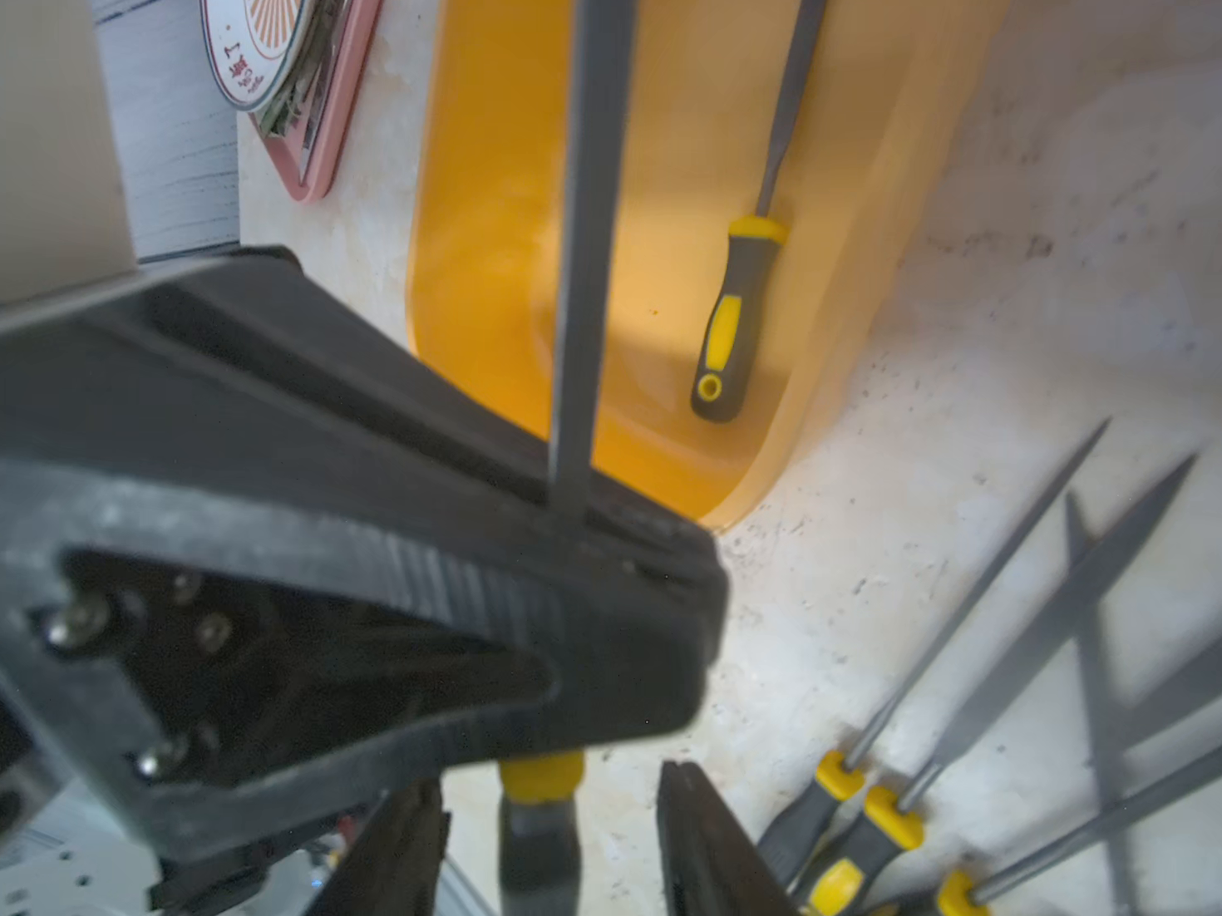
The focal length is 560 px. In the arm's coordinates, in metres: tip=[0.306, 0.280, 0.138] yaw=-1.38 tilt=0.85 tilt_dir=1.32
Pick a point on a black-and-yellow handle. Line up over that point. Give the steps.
Black-and-yellow handle: at (727, 353)
Spot straight below the gripper: (835, 579)
Error right in the image: about -0.036 m
Error up in the image: about 0.067 m
Image right, in the arm's axes = (cos(yaw), sin(yaw)) = (cos(-1.38), sin(-1.38)) = (0.190, -0.982)
Image up, in the arm's axes = (-sin(yaw), cos(yaw)) = (0.982, 0.190)
Move = error right * image right + error up * image up = -0.036 * (0.190, -0.982) + 0.067 * (0.982, 0.190) = (0.059, 0.048) m
Goal = tip + move = (0.306, 0.280) + (0.059, 0.048) = (0.365, 0.328) m
Distance to move = sqrt(0.059^2 + 0.048^2) = 0.076 m
Lined up to begin with (within 0.02 m)? 0.076 >= 0.02, so no
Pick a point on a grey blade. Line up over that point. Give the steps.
Grey blade: at (1099, 572)
Spot straight below the gripper: (835, 579)
Error right in the image: about 0.060 m
Error up in the image: about 0.017 m
Image right, in the arm's axes = (cos(yaw), sin(yaw)) = (cos(-1.38), sin(-1.38)) = (0.190, -0.982)
Image up, in the arm's axes = (-sin(yaw), cos(yaw)) = (0.982, 0.190)
Move = error right * image right + error up * image up = 0.060 * (0.190, -0.982) + 0.017 * (0.982, 0.190) = (0.028, -0.056) m
Goal = tip + move = (0.306, 0.280) + (0.028, -0.056) = (0.334, 0.224) m
Distance to move = sqrt(0.028^2 + (-0.056)^2) = 0.063 m
Lined up to begin with (within 0.02 m)? 0.063 >= 0.02, so no
